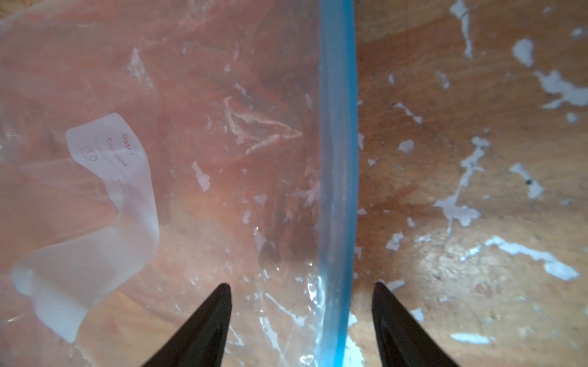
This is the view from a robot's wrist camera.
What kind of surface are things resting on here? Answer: They are on a worn brown surface with pale, chipped-looking patches.
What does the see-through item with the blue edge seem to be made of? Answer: Clear, thin plastic
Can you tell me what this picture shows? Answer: A clear plastic bag or sheet with a blue strip along one edge and a curled white slip with writing lies in front of two dark gripper fingers.
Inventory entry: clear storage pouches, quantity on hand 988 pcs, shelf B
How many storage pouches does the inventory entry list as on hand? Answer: 988 pcs
In this image, is the spot at column 337, row 159 less than 10 centimeters from the tips of the fingers? Answer: Yes.
